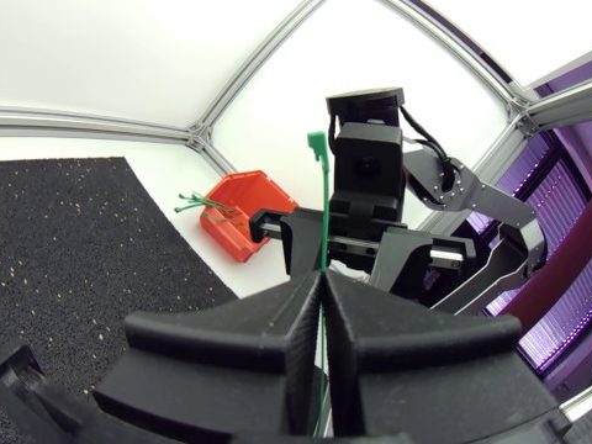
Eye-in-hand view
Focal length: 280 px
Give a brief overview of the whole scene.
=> Dark gripper jaws in the foreground hold a thin green strip, with another robot arm and gripper just beyond. A red bin with green strips in it sits beside a speckled black mat. White panels and metal framing surround the area, with purple-lit blinds visible on the right.
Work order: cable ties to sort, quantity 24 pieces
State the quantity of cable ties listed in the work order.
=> The work order lists 24 pieces.
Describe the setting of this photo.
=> It looks like a robot workspace with white panels and a metal frame around it.
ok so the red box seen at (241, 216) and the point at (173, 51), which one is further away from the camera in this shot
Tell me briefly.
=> The red box seen at (241, 216), I'd say.
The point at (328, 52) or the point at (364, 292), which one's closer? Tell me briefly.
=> The point at (364, 292) is closer to the camera.
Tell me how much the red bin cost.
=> I can't tell what the red bin cost from a photo.
